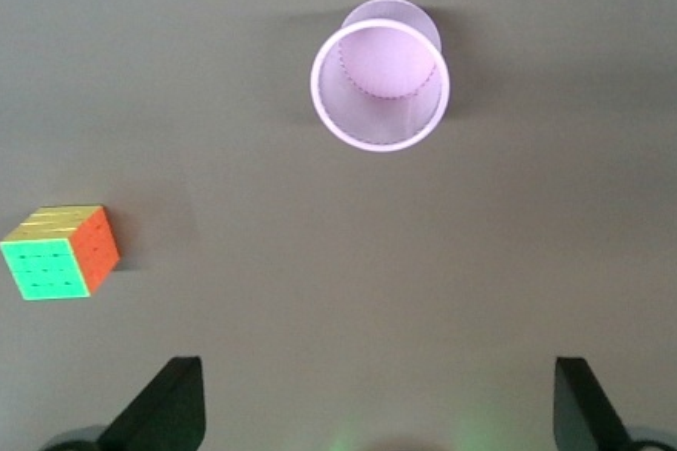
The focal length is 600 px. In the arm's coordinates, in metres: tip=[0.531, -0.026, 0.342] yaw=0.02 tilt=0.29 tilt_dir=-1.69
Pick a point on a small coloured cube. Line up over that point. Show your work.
Small coloured cube: at (62, 251)
Spot straight below the gripper: (418, 103)
Error right in the image ~ -0.298 m
Error up in the image ~ -0.120 m
Image right, in the arm's axes = (cos(yaw), sin(yaw)) = (cos(0.02), sin(0.02)) = (1.000, 0.020)
Image up, in the arm's axes = (-sin(yaw), cos(yaw)) = (-0.020, 1.000)
Move = error right * image right + error up * image up = -0.298 * (1.000, 0.020) + (-0.120) * (-0.020, 1.000) = (-0.296, -0.126) m
Goal = tip + move = (0.531, -0.026) + (-0.296, -0.126) = (0.235, -0.152) m
Length of the move = sqrt((-0.296)**2 + (-0.126)**2) = 0.322 m
Lined up before the move (within 0.02 m)? 0.322 >= 0.02, so no
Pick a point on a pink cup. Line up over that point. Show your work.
Pink cup: at (379, 79)
Spot straight below the gripper: (418, 103)
Error right in the image ~ -0.032 m
Error up in the image ~ 0.011 m
Image right, in the arm's axes = (cos(yaw), sin(yaw)) = (cos(0.02), sin(0.02)) = (1.000, 0.020)
Image up, in the arm's axes = (-sin(yaw), cos(yaw)) = (-0.020, 1.000)
Move = error right * image right + error up * image up = -0.032 * (1.000, 0.020) + 0.011 * (-0.020, 1.000) = (-0.032, 0.010) m
Goal = tip + move = (0.531, -0.026) + (-0.032, 0.010) = (0.499, -0.016) m
Length of the move = sqrt((-0.032)**2 + 0.010**2) = 0.034 m
Lined up before the move (within 0.02 m)? 0.034 >= 0.02, so no
